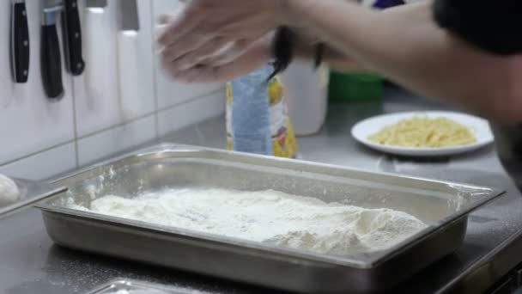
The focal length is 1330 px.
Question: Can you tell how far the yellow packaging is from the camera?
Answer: 2.19 m

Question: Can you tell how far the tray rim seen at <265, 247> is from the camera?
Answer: 1.68 m

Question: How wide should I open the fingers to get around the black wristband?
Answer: 0.03 m

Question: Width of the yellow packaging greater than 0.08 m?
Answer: yes

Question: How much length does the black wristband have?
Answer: 0.07 m

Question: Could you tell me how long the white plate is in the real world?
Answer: 0.25 m

